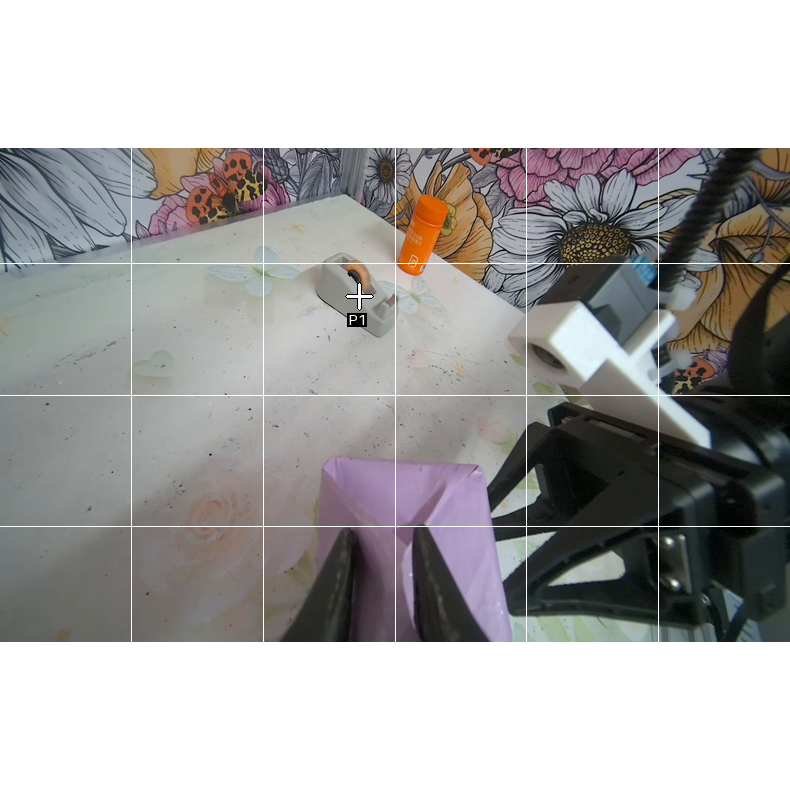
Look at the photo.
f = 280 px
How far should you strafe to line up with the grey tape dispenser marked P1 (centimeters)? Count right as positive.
-3.1
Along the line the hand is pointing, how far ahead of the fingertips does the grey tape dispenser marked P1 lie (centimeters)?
32.4
